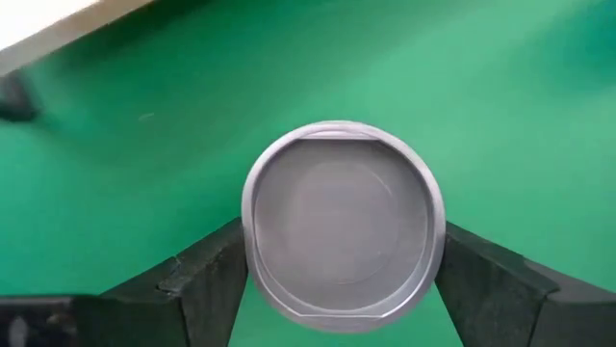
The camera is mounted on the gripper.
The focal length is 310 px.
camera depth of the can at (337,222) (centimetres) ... 10.0
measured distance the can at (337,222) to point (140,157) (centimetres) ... 11.3
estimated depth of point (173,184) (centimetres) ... 15.8
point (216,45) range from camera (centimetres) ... 16.2
